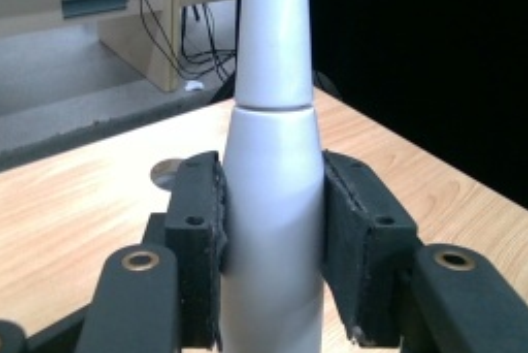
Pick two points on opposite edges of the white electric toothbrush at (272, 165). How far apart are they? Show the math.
Physical size ~ 2.1 cm
Edge pixels: (223, 164), (322, 166)
Size in pixels = sqrt((322 - 223)**2 + (166 - 164)**2) = 99 px
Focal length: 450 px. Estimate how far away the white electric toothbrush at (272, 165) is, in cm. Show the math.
Distance = focal length * physical size / size in pixels = 450 * 2.1 / 99 = 9.5 cm
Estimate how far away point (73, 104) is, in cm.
155.6
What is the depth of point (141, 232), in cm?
35.0
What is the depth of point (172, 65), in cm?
164.7
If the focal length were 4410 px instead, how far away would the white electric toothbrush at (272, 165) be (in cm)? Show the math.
Distance = focal length * physical size / size in pixels = 4410 * 2.1 / 99 = 93.5 cm
